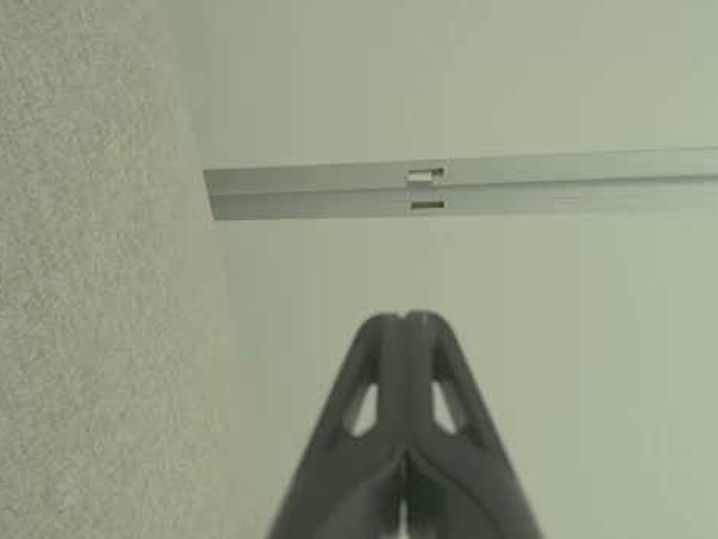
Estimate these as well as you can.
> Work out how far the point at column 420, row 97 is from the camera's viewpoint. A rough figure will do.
30 inches
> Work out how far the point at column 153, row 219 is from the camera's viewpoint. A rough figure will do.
14 inches
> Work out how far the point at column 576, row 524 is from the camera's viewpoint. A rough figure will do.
41 inches
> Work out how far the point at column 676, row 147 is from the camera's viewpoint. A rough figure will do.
30 inches
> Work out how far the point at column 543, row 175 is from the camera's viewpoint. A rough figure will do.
31 inches
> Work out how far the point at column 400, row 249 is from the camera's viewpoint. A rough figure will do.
34 inches
